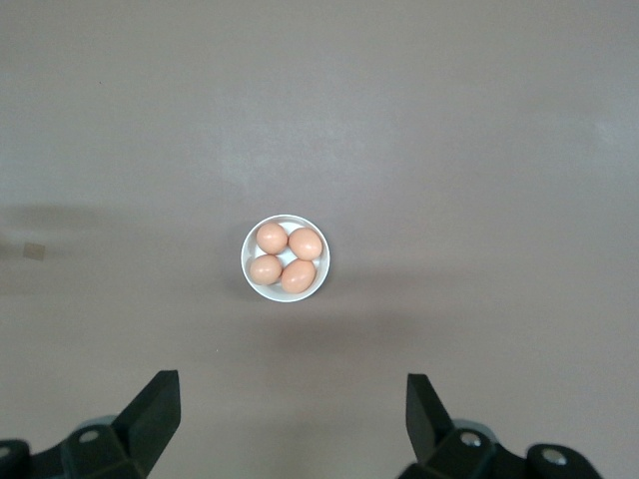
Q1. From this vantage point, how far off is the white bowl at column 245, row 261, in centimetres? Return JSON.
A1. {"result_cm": 52.2}

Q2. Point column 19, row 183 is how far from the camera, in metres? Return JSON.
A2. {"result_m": 0.548}

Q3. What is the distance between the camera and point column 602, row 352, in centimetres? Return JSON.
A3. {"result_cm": 59.0}

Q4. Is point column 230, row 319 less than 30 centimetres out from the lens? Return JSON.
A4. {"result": false}

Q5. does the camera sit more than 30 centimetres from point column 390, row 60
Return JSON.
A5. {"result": true}

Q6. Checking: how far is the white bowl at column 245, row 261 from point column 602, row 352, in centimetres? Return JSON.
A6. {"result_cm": 55.9}

